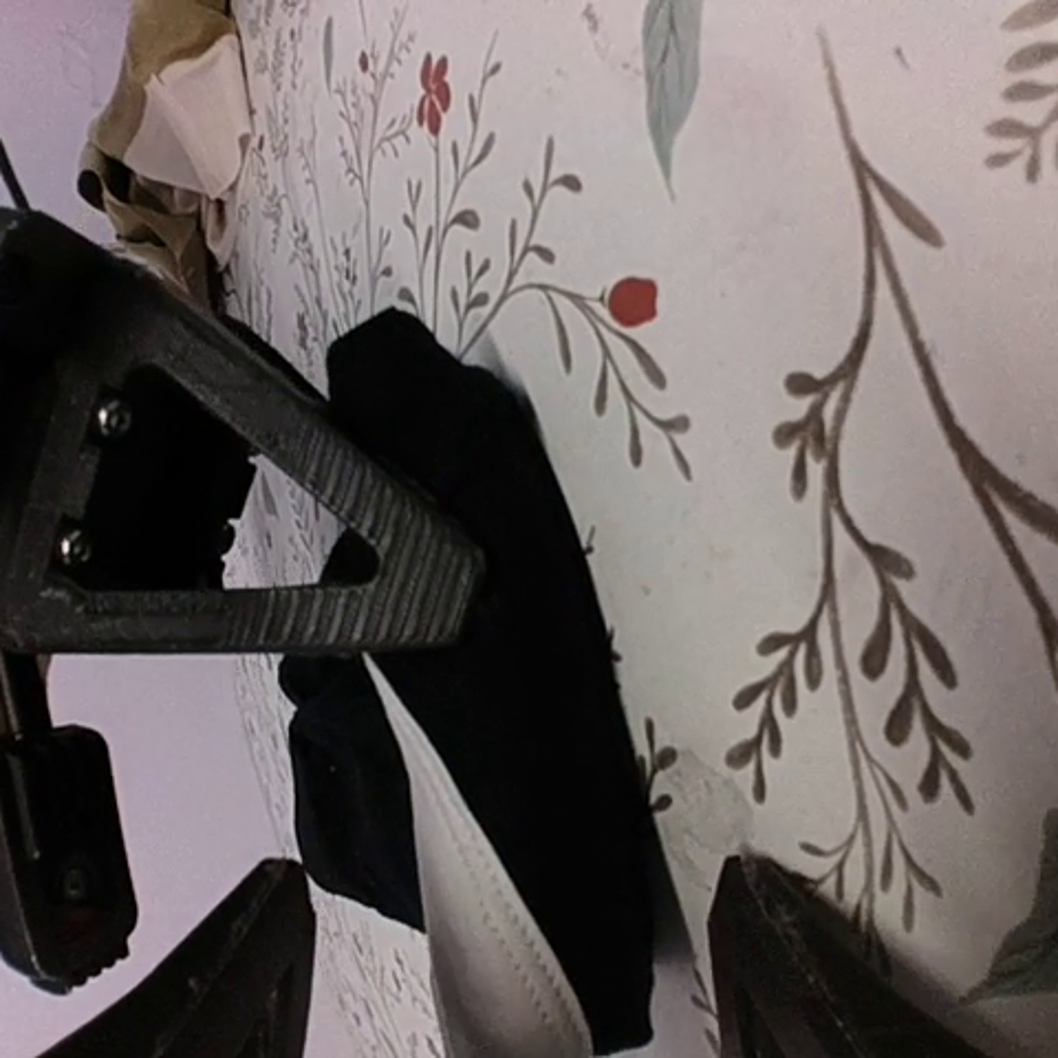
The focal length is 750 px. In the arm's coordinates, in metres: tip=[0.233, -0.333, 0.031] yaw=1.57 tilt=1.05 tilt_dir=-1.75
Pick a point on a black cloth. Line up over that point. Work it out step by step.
Black cloth: pixel (514, 704)
Going straight down, the gripper lands at: (514, 898)
Gap right in the picture ≈ -0.013 m
Gap up in the picture ≈ 0.023 m
Picture right, in the arm's axes = (cos(yaw), sin(yaw)) = (cos(1.57), sin(1.57)) = (0.001, 1.000)
Picture up, in the arm's axes = (-sin(yaw), cos(yaw)) = (-1.000, 0.001)
Move = gap right * picture right + gap up * picture up = -0.013 * (0.001, 1.000) + 0.023 * (-1.000, 0.001) = (-0.023, -0.013) m
New position = tip + move = (0.233, -0.333) + (-0.023, -0.013) = (0.210, -0.346) m
Length of the move = sqrt((-0.023)^2 + (-0.013)^2) = 0.026 m
Already lined up (within 0.02 m)? 0.026 >= 0.02, so no
